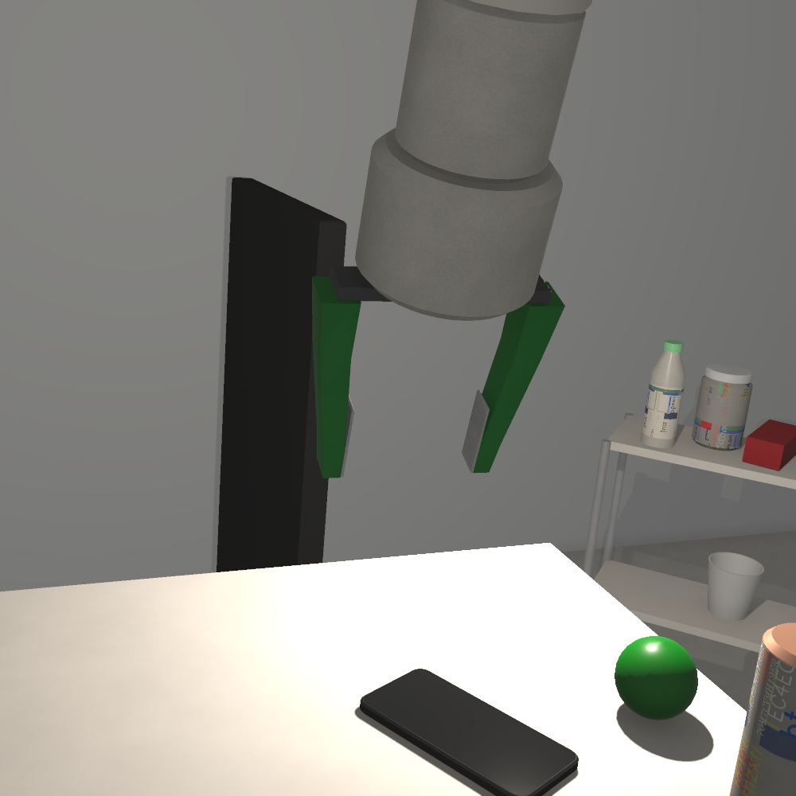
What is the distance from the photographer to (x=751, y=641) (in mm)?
1625

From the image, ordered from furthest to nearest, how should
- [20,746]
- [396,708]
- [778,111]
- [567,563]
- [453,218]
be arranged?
1. [778,111]
2. [567,563]
3. [396,708]
4. [20,746]
5. [453,218]

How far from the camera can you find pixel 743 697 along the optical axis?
2.527m

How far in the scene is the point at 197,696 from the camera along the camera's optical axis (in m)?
0.706

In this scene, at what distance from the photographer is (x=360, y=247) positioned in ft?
1.292

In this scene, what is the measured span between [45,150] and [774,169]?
2.068 meters

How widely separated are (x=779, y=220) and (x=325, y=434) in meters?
3.037

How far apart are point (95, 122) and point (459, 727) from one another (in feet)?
6.715

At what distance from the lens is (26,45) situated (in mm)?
2294

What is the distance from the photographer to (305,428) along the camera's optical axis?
1942mm

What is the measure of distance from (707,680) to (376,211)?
549mm

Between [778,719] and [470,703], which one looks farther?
[470,703]

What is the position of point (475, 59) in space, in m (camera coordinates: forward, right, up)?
(0.336, 0.025, 0.109)

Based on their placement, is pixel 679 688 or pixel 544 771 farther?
pixel 679 688

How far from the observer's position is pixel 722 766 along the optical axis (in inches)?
26.78

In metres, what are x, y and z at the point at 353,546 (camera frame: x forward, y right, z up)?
(2.975, -0.129, -0.425)

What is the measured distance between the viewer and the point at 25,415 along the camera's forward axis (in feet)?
8.311

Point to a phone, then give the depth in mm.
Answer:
(470, 735), 676 mm
